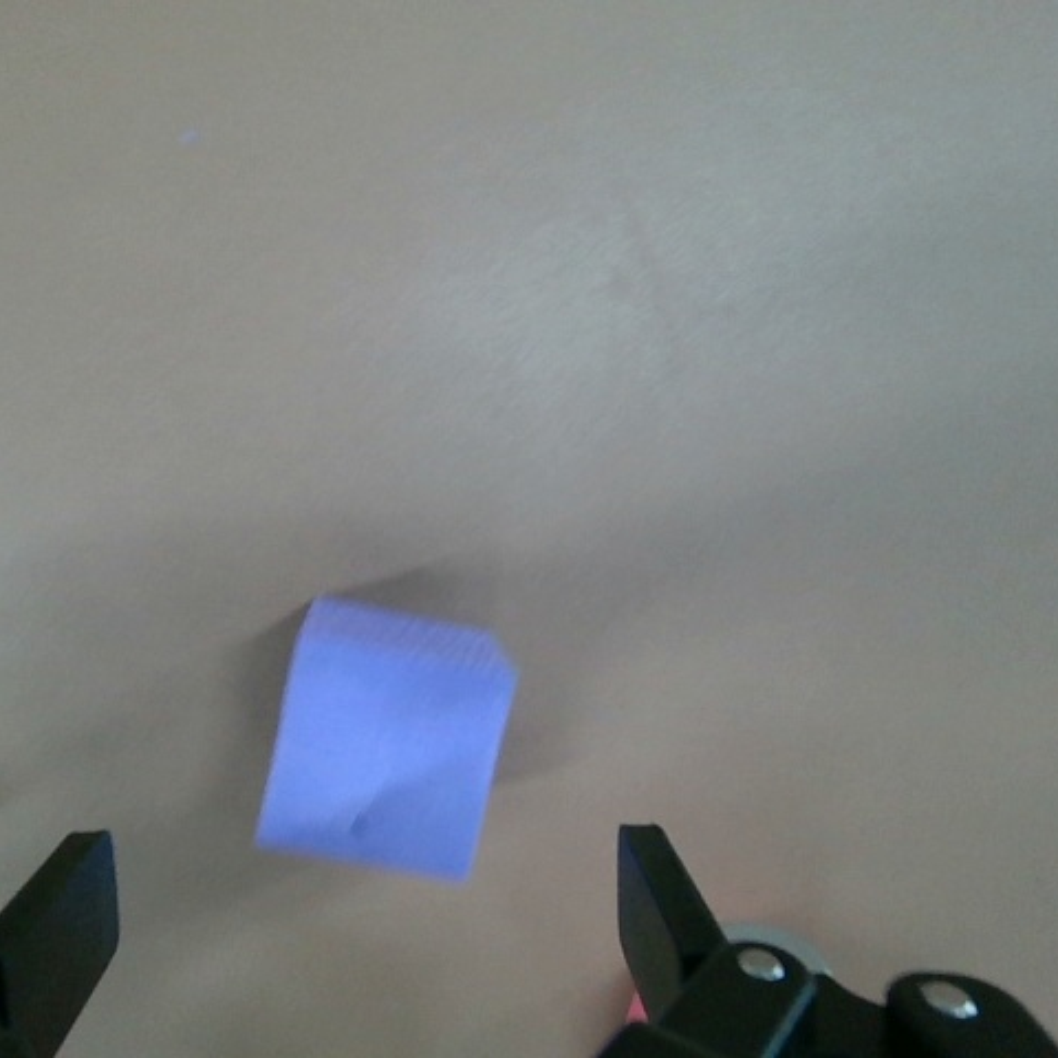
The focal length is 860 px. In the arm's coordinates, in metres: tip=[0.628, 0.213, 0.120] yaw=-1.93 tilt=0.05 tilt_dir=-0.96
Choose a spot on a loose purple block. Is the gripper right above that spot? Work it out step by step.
Loose purple block: at (386, 741)
Going straight down, the gripper lands at: (374, 738)
Error right in the image ≈ 0.004 m
Error up in the image ≈ -0.002 m
Image right, in the arm's axes = (cos(yaw), sin(yaw)) = (cos(-1.93), sin(-1.93)) = (-0.352, -0.936)
Image up, in the arm's axes = (-sin(yaw), cos(yaw)) = (0.936, -0.352)
Move = error right · image right + error up · image up = 0.004 · (-0.352, -0.936) + (-0.002) · (0.936, -0.352) = (-0.003, -0.003) m
Target = tip + move = (0.628, 0.213) + (-0.003, -0.003) = (0.625, 0.210) m
Length of the move = √((-0.003)² + (-0.003)²) = 0.004 m
Lined up (within 0.02 m)? 0.004 < 0.02, so yes
